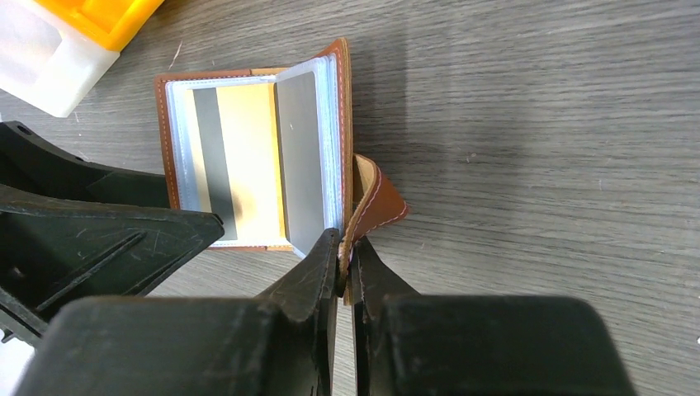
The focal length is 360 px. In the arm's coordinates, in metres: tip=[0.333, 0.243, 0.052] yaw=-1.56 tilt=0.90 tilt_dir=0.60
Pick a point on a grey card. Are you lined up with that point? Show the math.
Grey card: pixel (297, 113)
Where the gripper would land, going straight down: (388, 222)
Gap right in the picture ~ -0.034 m
Gap up in the picture ~ 0.053 m
Picture right, in the arm's axes = (cos(yaw), sin(yaw)) = (cos(-1.56), sin(-1.56)) = (0.011, -1.000)
Picture up, in the arm's axes = (-sin(yaw), cos(yaw)) = (1.000, 0.011)
Move = gap right * picture right + gap up * picture up = -0.034 * (0.011, -1.000) + 0.053 * (1.000, 0.011) = (0.053, 0.035) m
Goal = tip + move = (0.333, 0.243) + (0.053, 0.035) = (0.386, 0.278) m
Distance to move = sqrt(0.053**2 + 0.035**2) = 0.064 m
Lined up (within 0.02 m)? 0.064 >= 0.02, so no
